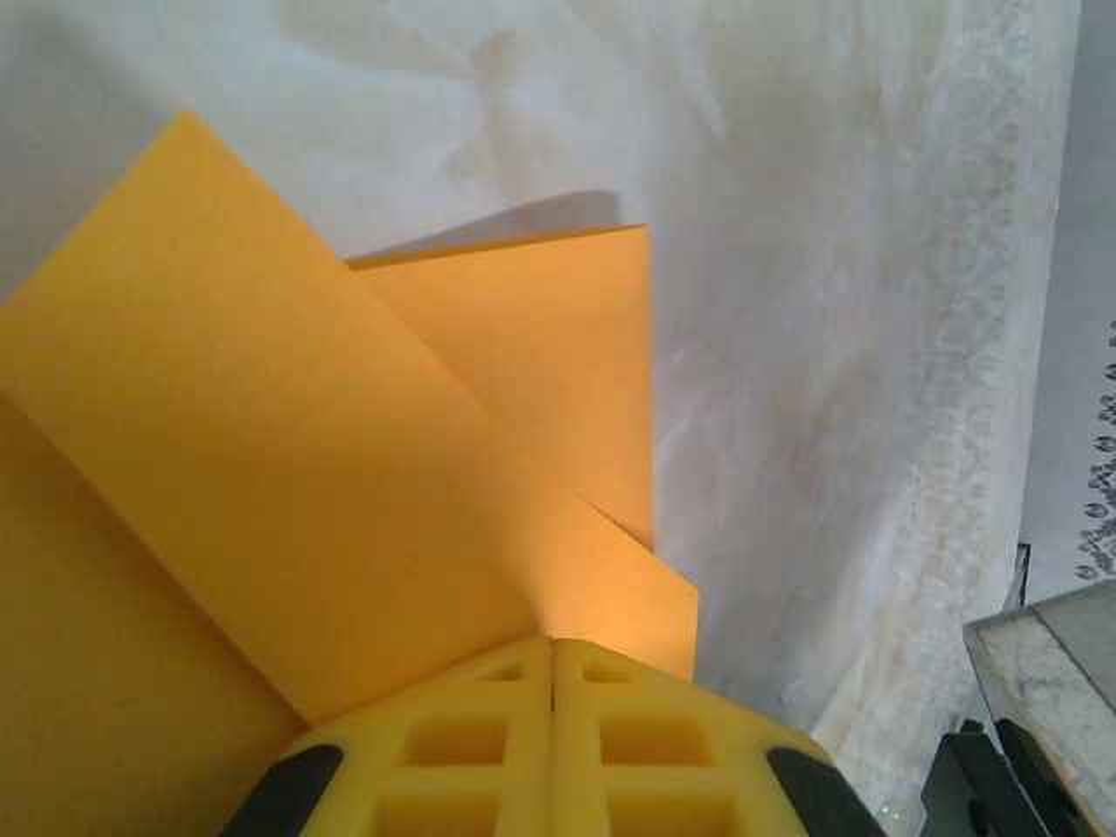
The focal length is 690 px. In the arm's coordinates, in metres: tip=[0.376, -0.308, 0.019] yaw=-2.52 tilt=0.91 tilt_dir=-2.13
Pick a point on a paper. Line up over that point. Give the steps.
Paper: pixel (299, 506)
Going straight down, the gripper lands at: (526, 663)
Error right in the picture ~ -0.034 m
Error up in the picture ~ 0.029 m
Picture right, in the arm's axes = (cos(yaw), sin(yaw)) = (cos(-2.52), sin(-2.52)) = (-0.813, -0.582)
Picture up, in the arm's axes = (-sin(yaw), cos(yaw)) = (0.582, -0.813)
Move = error right * picture right + error up * picture up = -0.034 * (-0.813, -0.582) + 0.029 * (0.582, -0.813) = (0.045, -0.004) m
Target = tip + move = (0.376, -0.308) + (0.045, -0.004) = (0.421, -0.312) m
Distance to move = sqrt(0.045**2 + (-0.004)**2) = 0.045 m
Already lined up (within 0.02 m)? 0.045 >= 0.02, so no
